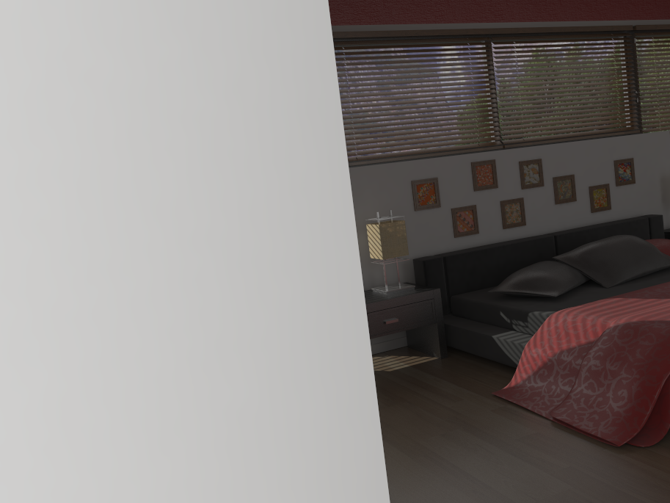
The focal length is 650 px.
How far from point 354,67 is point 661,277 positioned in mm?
2363

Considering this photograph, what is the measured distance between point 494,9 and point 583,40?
3.37 ft

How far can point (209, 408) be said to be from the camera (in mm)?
430

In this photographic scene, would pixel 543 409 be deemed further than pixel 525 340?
No

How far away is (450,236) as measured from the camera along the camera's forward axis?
439cm

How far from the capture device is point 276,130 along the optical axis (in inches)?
17.3

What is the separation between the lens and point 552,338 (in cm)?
314

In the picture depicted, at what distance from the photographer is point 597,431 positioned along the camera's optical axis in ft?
8.35

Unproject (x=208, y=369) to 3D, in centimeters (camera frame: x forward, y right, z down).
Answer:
(43, -8, 8)

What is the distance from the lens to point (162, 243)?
41 centimetres

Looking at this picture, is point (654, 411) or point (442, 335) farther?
point (442, 335)

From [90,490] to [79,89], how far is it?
9.5 inches

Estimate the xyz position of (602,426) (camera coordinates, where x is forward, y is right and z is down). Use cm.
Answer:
(256, 106, 69)

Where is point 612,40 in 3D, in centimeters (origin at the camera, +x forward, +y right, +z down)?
(524, 226, -173)

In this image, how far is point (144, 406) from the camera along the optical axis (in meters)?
0.41

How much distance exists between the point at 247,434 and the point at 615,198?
5077 millimetres

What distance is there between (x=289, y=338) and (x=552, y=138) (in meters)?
4.99

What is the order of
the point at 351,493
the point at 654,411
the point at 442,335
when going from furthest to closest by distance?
the point at 442,335, the point at 654,411, the point at 351,493

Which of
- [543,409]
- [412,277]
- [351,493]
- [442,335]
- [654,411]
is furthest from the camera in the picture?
[412,277]

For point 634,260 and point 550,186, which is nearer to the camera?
point 634,260

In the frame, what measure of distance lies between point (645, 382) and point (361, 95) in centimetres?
263

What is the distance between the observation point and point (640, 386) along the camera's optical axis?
2.55m

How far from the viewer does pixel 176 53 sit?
41 centimetres
